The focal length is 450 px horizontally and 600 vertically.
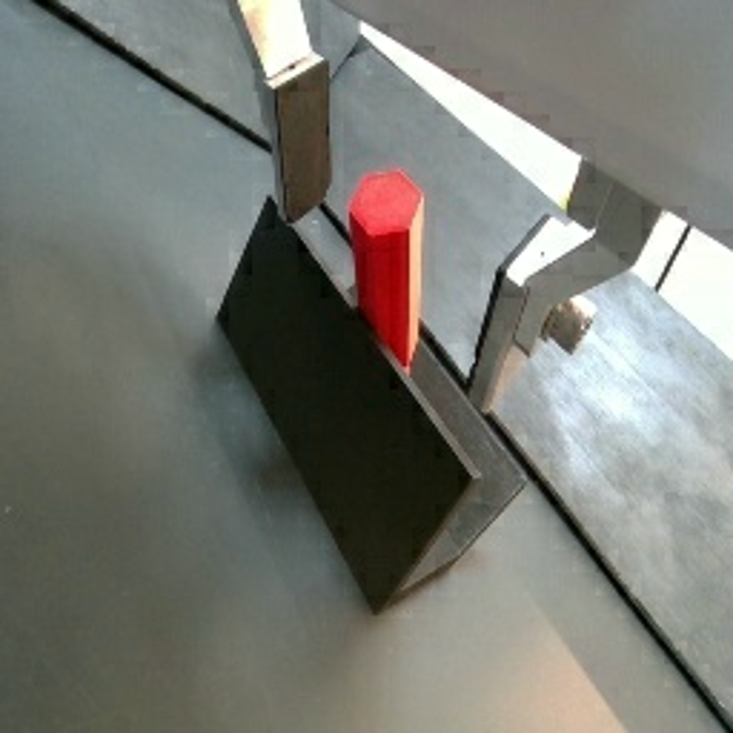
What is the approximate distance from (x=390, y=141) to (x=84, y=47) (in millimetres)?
305

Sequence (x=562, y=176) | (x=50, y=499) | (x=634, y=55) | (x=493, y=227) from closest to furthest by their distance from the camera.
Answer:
(x=634, y=55), (x=50, y=499), (x=493, y=227), (x=562, y=176)

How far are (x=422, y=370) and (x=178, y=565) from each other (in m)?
0.142

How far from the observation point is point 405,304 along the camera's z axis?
0.493ft

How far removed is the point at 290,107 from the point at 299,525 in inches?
3.94

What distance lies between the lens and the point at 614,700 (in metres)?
0.207

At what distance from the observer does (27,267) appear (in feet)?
0.478

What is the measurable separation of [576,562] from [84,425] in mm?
288

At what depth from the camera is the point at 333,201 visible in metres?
0.478

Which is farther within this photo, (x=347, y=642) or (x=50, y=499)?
(x=347, y=642)

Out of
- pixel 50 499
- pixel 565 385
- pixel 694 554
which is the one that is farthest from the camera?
pixel 565 385

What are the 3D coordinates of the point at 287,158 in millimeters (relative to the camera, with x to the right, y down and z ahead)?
(-23, -51, 146)

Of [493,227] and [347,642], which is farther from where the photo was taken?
[493,227]

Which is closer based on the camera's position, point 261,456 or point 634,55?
point 634,55

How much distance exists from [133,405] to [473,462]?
0.462 ft

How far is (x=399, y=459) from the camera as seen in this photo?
0.142 meters

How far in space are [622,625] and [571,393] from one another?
141 millimetres

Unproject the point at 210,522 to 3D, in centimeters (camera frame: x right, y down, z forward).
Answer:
(-4.2, 3.3, 12.7)

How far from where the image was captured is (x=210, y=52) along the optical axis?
0.431 m

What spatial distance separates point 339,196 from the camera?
18.94 inches

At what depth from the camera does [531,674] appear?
0.177 metres

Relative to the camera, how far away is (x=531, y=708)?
0.164 metres

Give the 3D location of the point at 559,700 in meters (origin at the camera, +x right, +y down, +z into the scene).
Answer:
(0.081, 0.100, 0.179)
